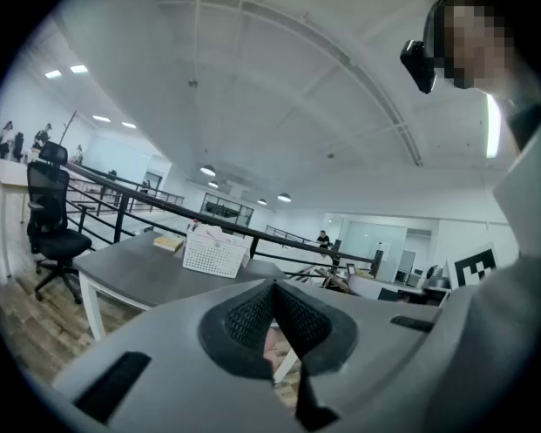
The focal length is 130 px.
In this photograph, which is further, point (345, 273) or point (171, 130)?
point (171, 130)

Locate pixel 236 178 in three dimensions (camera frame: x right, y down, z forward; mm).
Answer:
(-1751, -1975, 6528)

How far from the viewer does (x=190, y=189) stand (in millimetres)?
6372

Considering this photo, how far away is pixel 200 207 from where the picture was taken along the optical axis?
21.807 feet

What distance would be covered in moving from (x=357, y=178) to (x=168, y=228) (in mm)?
4644

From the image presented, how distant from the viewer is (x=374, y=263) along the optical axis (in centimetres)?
247.9

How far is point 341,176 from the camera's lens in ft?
13.197

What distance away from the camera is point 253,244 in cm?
138.2

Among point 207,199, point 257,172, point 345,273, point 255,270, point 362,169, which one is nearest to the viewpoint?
point 255,270

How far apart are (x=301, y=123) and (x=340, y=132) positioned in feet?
3.131

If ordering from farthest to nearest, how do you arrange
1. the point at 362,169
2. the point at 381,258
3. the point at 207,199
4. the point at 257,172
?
the point at 207,199 > the point at 257,172 > the point at 362,169 > the point at 381,258

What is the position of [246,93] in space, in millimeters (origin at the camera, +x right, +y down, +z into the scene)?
(-553, -2730, 2266)

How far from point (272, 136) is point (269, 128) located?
29.4 centimetres

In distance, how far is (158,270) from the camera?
49.4 centimetres

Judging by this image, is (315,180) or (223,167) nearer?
(315,180)

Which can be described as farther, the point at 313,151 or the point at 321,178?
the point at 321,178

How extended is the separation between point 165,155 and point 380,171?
21.685ft

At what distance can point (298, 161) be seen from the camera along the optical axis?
4.292 m

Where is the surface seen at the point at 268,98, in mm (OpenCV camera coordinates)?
(-49, -2599, 2331)

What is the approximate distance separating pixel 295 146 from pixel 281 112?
117.5cm

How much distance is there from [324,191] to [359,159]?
1.691 m

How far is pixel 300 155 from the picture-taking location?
3964 mm

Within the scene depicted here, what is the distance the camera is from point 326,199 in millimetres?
4544
